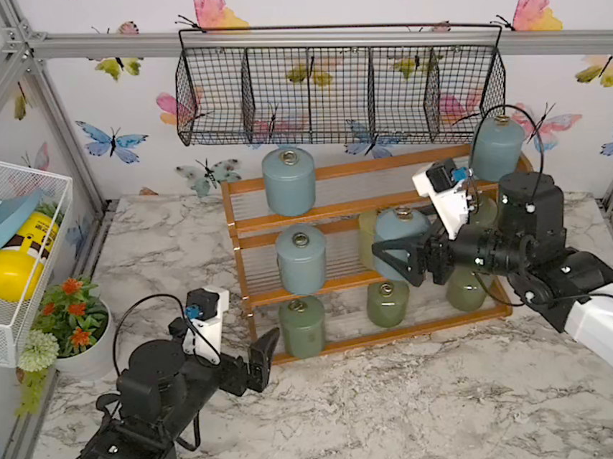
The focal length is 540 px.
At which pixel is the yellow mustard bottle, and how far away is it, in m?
(13, 272), 0.710 m
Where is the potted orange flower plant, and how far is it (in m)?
(71, 335), 0.864 m
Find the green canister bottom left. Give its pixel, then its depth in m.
(302, 317), 0.921 m
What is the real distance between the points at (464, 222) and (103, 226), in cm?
87.0
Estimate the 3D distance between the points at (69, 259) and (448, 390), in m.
0.849
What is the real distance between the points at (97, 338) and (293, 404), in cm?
34.2
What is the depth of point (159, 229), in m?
1.193
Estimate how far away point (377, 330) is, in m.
1.017
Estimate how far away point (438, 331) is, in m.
1.019
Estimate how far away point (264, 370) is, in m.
0.686
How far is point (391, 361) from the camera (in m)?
0.991
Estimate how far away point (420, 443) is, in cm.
89.2
